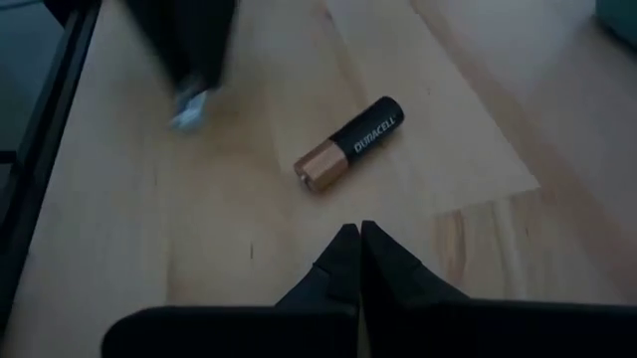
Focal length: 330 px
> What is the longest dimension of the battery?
approx. 4.8 cm
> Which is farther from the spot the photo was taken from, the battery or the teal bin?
the teal bin
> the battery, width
approx. 1.3 cm
